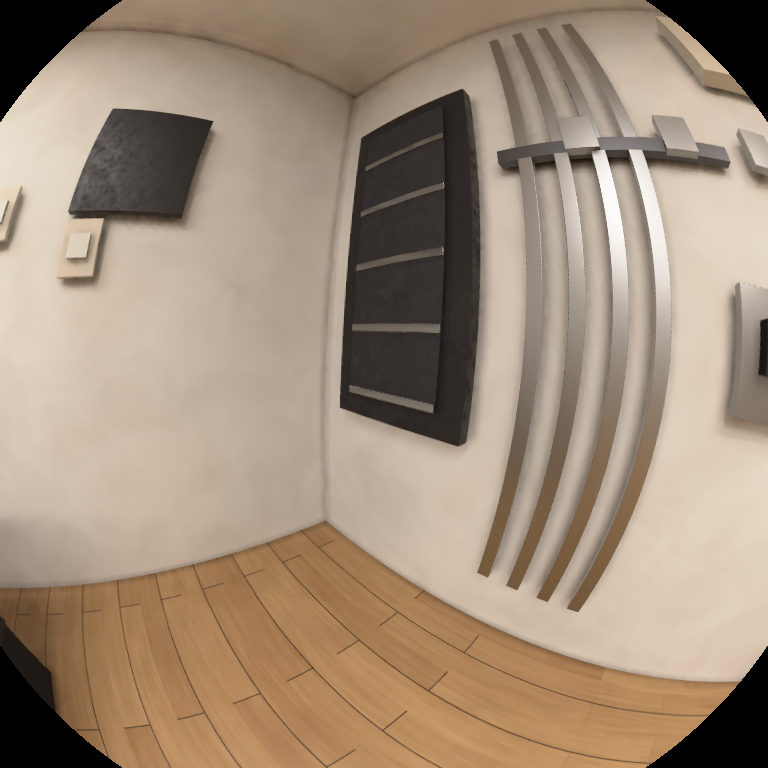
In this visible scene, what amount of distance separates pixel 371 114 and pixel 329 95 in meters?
0.382

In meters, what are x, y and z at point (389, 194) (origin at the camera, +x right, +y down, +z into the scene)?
(0.023, -0.804, 1.002)

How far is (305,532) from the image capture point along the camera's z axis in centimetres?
154.2

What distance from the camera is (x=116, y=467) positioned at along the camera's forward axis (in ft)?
2.552

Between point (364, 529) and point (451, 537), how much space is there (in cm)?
58.0

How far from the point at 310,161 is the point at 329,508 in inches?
83.12

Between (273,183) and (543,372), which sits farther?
(273,183)

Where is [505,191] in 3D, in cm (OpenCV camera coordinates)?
(42.8, -67.8, 75.9)

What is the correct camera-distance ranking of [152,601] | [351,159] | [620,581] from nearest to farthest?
[620,581]
[152,601]
[351,159]

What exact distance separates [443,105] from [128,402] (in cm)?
184.3

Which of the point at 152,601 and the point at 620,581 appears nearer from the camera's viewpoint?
the point at 620,581

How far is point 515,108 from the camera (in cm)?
58.8

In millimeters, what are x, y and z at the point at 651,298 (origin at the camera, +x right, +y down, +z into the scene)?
(739, -236, 495)

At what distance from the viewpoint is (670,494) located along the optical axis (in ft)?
1.499

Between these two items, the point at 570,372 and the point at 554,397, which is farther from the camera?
the point at 554,397

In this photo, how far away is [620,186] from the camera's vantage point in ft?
1.572

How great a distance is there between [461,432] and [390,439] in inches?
16.17

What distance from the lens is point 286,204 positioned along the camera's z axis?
1186 mm

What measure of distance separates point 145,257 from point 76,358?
0.505 m

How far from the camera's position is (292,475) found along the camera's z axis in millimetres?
1478

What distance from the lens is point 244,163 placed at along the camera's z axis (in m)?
0.960

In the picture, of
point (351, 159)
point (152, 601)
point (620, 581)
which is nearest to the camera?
point (620, 581)

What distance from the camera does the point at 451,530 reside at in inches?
40.16
